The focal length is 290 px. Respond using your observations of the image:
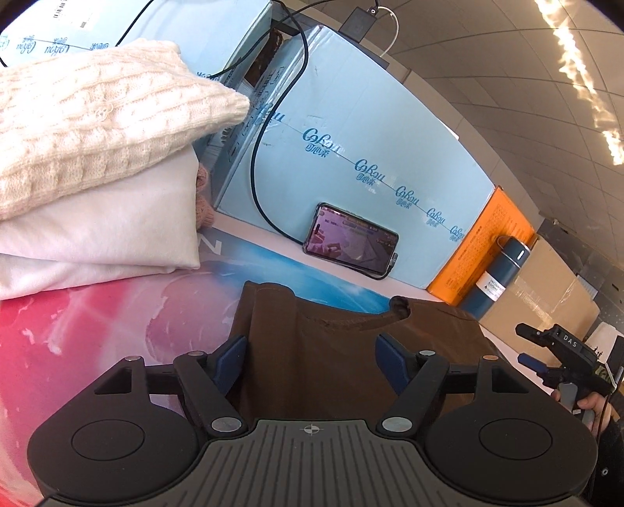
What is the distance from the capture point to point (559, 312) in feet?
1.960

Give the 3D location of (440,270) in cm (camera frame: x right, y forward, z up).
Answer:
(27.7, 58.9, -0.3)

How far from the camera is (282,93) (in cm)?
29.5

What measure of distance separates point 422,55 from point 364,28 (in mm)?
3567

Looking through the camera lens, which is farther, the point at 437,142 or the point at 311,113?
the point at 437,142

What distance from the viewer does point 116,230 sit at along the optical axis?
0.490ft

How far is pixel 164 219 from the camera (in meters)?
0.182

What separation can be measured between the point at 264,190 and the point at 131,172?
0.214 m

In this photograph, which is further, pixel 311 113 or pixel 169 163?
pixel 311 113

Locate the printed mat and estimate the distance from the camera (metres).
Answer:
(98, 324), 0.128 metres

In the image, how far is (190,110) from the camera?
0.569 feet

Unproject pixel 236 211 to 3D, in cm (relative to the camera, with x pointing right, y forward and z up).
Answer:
(-9.9, 36.4, 7.5)

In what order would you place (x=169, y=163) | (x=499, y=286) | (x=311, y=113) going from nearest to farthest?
(x=169, y=163) → (x=311, y=113) → (x=499, y=286)

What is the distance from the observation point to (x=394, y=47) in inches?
116.06

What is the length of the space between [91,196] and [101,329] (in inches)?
3.18

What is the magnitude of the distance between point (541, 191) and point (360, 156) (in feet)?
18.015

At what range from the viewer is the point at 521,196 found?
4.492 meters

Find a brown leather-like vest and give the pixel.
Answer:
(332, 351)

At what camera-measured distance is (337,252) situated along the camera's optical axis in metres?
0.426

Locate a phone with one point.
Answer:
(351,242)
